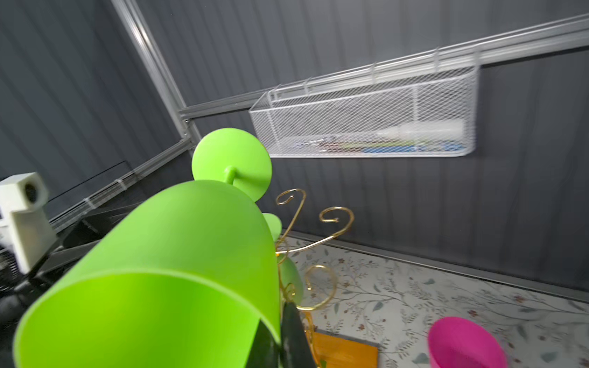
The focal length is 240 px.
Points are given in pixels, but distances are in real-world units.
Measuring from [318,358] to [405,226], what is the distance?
0.362 m

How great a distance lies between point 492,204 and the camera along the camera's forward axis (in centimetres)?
49.5

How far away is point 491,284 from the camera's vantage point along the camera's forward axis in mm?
535

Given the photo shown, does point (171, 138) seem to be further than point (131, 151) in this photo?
Yes

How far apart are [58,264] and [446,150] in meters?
0.475

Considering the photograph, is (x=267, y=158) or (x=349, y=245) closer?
(x=267, y=158)

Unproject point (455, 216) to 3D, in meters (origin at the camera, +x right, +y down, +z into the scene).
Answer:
(0.357, 0.067, 0.547)

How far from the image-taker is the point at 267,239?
10.0cm

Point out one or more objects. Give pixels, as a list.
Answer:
- bowl (161, 286)

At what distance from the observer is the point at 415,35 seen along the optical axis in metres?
0.400

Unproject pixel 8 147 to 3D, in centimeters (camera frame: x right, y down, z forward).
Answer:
(-65.0, -7.8, 49.5)

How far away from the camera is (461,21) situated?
0.366 meters

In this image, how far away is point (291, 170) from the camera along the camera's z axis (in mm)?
727

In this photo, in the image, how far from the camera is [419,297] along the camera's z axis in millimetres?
554

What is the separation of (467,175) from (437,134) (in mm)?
191

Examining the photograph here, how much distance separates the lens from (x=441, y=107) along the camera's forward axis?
332mm

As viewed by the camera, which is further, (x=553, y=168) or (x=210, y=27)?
(x=210, y=27)

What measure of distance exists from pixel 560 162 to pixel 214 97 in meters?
0.780
